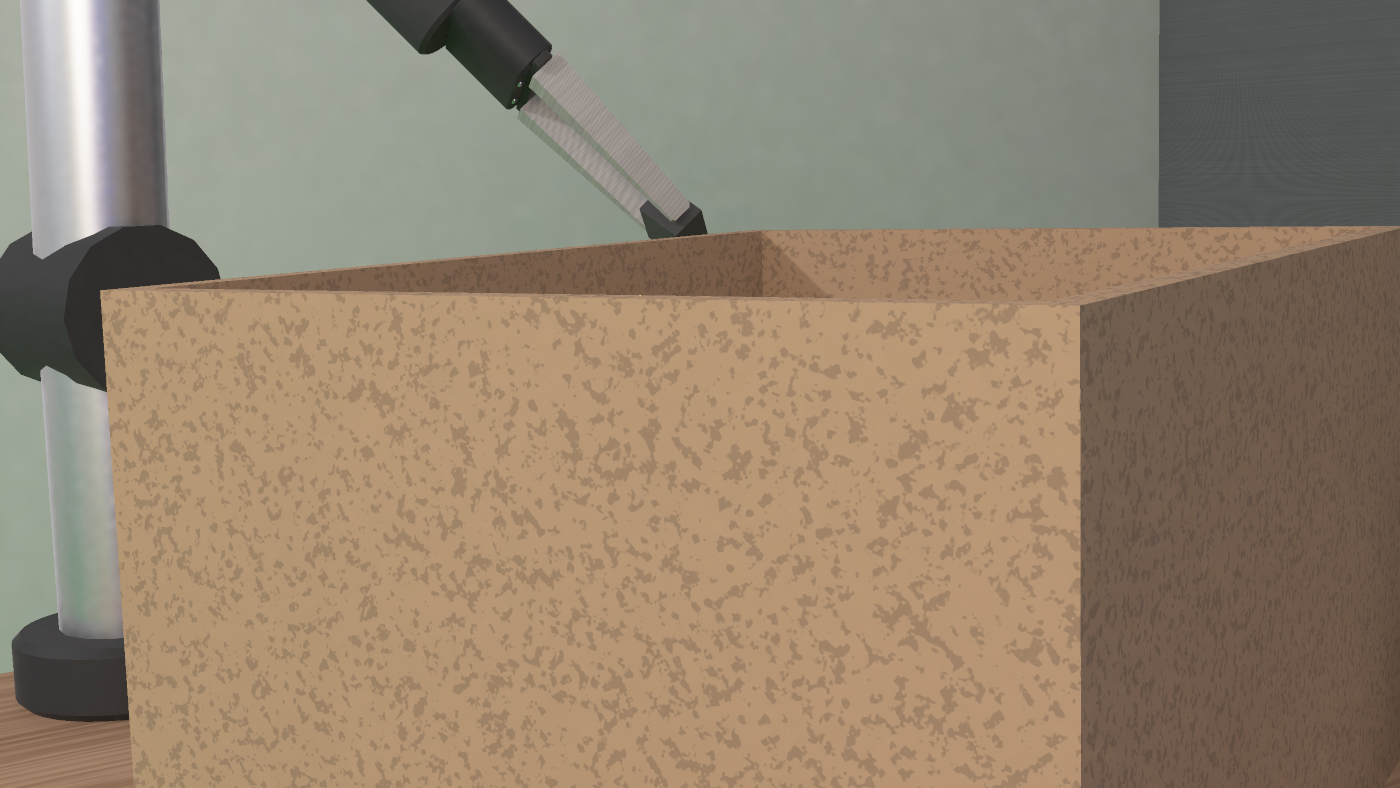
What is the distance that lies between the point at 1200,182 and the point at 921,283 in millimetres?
3734

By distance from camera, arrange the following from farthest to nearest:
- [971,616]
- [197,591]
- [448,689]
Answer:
[197,591], [448,689], [971,616]

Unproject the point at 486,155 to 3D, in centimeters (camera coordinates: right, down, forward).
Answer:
(-41.0, -45.8, 352.4)

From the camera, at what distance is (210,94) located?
3.231 m

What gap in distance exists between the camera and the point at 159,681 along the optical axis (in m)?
0.550

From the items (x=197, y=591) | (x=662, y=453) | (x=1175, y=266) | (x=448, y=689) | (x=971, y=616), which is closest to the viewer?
(x=971, y=616)

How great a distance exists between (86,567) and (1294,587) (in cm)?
56.4

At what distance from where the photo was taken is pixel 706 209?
380.0cm

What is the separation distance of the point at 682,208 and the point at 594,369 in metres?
0.667

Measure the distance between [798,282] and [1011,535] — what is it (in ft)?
1.529

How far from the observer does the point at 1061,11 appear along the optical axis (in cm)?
426.9

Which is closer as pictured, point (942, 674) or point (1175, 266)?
point (942, 674)

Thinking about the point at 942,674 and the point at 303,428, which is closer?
the point at 942,674

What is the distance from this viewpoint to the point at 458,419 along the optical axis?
1.576ft

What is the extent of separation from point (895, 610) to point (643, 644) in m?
0.071

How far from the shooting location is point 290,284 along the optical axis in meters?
0.597

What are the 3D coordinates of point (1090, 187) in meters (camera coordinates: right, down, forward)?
(0.929, -0.491, 4.368)

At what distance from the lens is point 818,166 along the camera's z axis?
12.931 ft

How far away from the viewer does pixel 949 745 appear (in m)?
0.419

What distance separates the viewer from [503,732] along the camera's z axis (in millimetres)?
486

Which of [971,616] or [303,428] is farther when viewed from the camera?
[303,428]

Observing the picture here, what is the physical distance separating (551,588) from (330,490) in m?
0.076

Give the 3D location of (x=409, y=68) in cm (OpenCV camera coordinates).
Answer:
(-54.2, -60.7, 342.5)
